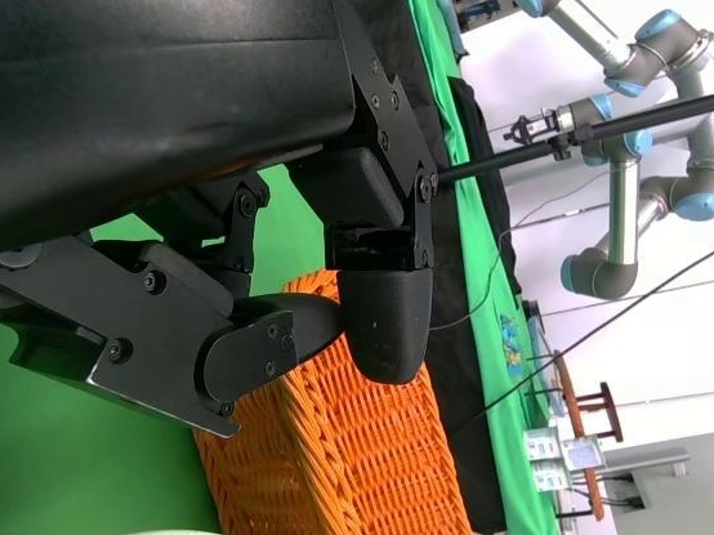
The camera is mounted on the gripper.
Depth reading at point (673, 217)? Round it. Write numbers in words.

one hundred sixty-six centimetres

Point (214, 129) closer than point (328, 168)? Answer yes or no.

yes

In this picture, how far from the camera is point (429, 126)? Round it. Write numbers in words.

eighty-two centimetres

Not the pixel distance, the real one: how far is point (214, 129) from point (429, 126)? Round it. Write numbers in words.

eighty centimetres

Please determine whether point (302, 123) is closer to the camera than point (173, 496). Answer yes or no.

yes

Measure the straight-line distance from point (290, 119) to point (673, 217). Round it. Write numbers in words.

one hundred ninety-one centimetres

